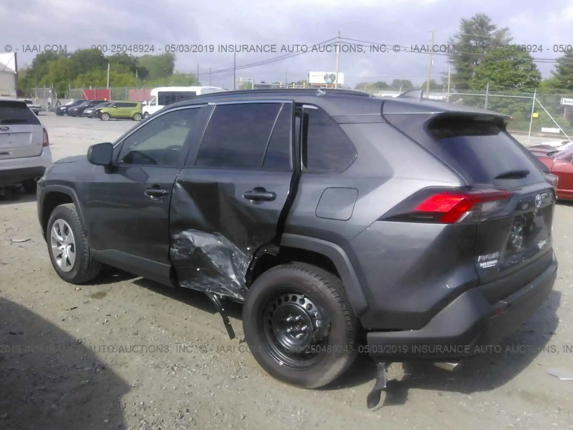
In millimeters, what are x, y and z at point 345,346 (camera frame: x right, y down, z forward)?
(363, 805, 3415)

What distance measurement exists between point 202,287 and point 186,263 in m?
0.23

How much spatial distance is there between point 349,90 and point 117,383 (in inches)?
102

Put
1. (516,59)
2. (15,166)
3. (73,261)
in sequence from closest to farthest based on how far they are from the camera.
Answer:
(73,261) < (15,166) < (516,59)

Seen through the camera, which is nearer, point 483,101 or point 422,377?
point 422,377

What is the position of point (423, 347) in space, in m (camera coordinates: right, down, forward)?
(0.79, 0.76, 3.22)

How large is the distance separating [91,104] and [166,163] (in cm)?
4662

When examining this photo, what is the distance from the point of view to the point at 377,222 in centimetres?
319

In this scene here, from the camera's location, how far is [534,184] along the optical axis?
3.68 m

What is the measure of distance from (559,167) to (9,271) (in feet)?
28.7

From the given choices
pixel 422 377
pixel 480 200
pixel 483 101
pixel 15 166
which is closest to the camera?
pixel 480 200

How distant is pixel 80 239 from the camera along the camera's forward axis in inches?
204

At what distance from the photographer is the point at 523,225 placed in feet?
11.5

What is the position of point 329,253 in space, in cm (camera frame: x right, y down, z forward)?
(26, 24, 339)

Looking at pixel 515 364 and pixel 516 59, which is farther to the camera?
pixel 516 59

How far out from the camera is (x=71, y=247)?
538 cm

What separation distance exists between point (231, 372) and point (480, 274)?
183 centimetres

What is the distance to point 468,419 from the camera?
11.2ft

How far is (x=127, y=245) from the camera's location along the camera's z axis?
469 cm

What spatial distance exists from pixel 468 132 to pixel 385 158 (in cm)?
65

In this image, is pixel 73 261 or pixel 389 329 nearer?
pixel 389 329

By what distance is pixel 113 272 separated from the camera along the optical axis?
583 centimetres

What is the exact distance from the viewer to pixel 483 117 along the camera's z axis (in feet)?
12.1
